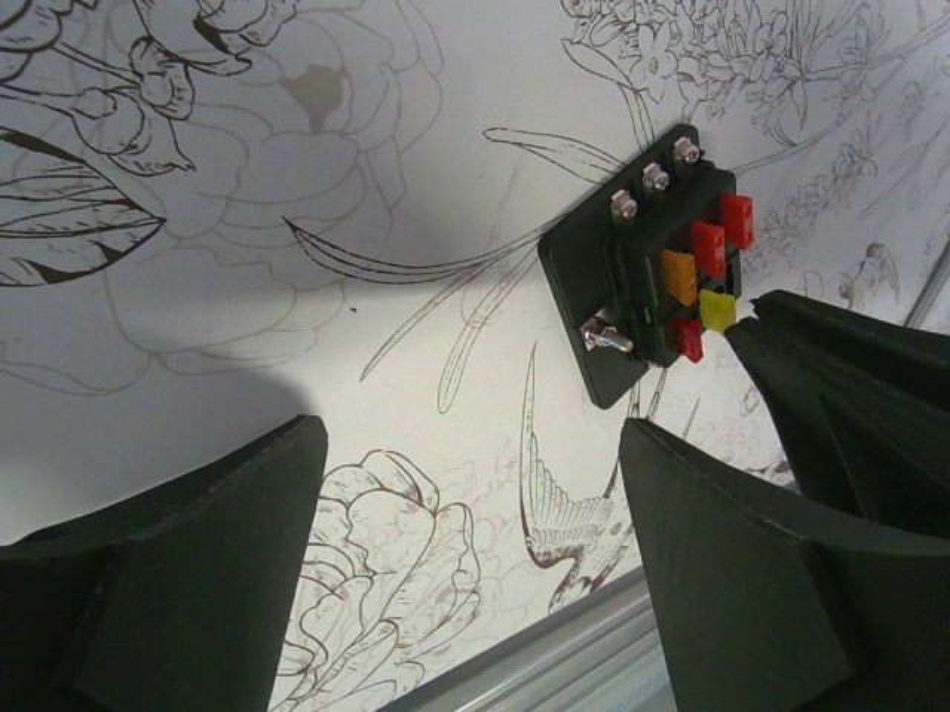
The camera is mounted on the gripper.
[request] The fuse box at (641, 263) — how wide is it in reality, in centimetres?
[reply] Approximately 7.2 cm
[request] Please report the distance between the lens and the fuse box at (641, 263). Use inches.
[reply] Approximately 7.1 in
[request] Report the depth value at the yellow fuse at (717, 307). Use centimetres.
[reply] Approximately 19.9 cm
